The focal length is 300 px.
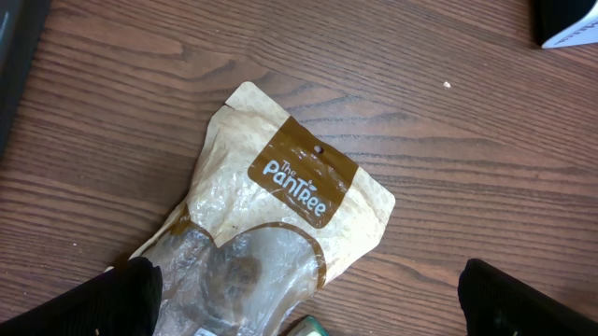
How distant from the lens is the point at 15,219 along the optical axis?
214mm

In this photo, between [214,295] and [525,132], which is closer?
[214,295]

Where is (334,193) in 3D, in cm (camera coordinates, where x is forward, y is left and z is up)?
(22.4, -2.6, -1.8)

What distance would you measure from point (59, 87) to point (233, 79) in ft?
0.404

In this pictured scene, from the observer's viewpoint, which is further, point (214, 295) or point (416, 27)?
point (416, 27)

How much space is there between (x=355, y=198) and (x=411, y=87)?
107 millimetres

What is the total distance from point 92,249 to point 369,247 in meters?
0.207

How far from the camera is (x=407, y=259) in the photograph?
0.260 metres

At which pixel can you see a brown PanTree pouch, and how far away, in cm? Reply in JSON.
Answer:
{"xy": [280, 196], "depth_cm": 20.9}

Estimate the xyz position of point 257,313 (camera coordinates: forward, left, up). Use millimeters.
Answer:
(212, 30, -101)

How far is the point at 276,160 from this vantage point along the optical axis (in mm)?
213

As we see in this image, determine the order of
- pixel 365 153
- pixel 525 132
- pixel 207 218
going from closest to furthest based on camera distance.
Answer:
pixel 207 218
pixel 365 153
pixel 525 132

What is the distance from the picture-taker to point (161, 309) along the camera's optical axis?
0.653ft

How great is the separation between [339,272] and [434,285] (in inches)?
3.78

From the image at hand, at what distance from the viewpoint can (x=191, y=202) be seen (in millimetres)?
196

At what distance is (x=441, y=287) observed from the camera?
26.6cm

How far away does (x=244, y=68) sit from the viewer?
233 mm

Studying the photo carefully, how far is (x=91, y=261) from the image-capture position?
8.76 inches
